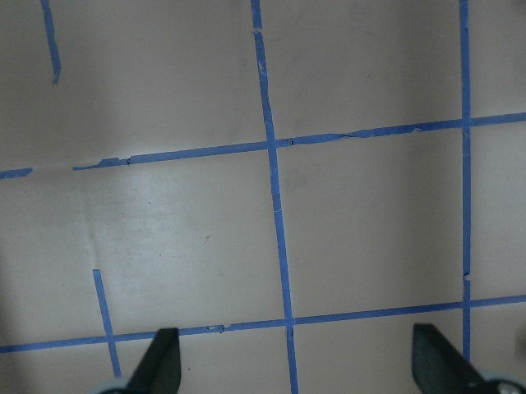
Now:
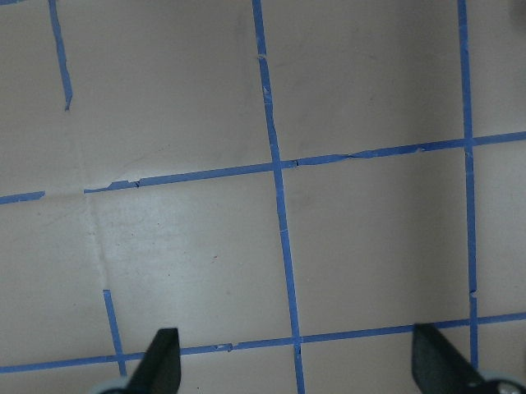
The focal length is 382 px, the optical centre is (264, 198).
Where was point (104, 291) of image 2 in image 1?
[94, 271]
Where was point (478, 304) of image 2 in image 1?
[472, 287]
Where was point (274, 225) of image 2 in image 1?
[267, 205]
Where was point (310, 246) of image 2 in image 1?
[304, 227]
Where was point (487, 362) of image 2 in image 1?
[479, 345]
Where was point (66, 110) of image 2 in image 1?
[54, 83]
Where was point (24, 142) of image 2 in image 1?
[10, 116]
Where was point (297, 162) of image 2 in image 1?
[292, 141]
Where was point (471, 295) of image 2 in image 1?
[465, 277]
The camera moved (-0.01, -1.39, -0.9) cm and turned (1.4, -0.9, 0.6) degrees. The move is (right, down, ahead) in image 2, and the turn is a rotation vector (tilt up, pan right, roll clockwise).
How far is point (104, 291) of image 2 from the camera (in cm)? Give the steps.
In image 1: (94, 271)
Lens distortion: small
With the camera's turn undone = (94, 271) rotated by (-1.4, 0.9, -0.6) degrees = (101, 282)
Shift in y = 282 - 291 = -9 px, too small to triangulate
Depth by eye: about 51.6 cm
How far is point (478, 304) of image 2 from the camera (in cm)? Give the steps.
In image 1: (472, 287)
Lens distortion: small
With the camera's turn undone = (472, 287) rotated by (-1.4, 0.9, -0.6) degrees = (482, 295)
Shift in y = 295 - 304 = -9 px, too small to triangulate
Depth by eye: about 51.2 cm
